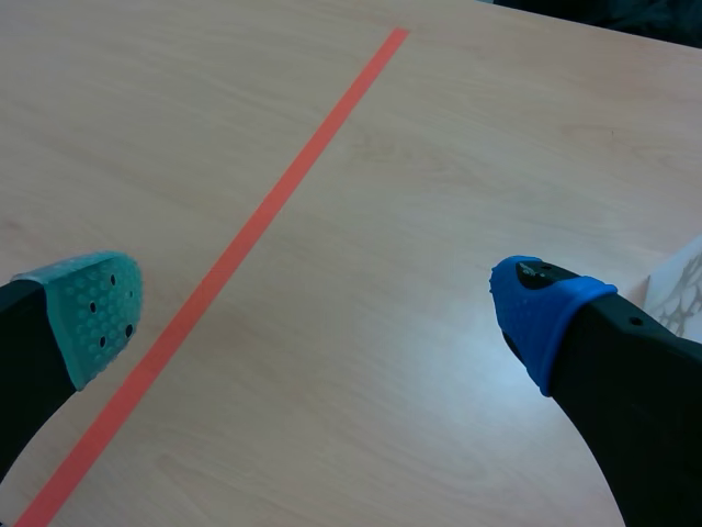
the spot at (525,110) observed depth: 46.2 cm
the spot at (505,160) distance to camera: 42.7 cm
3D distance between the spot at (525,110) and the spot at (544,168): 8.3 cm
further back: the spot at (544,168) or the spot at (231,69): the spot at (231,69)
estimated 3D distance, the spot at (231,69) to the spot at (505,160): 33.9 cm
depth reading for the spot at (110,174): 43.8 cm
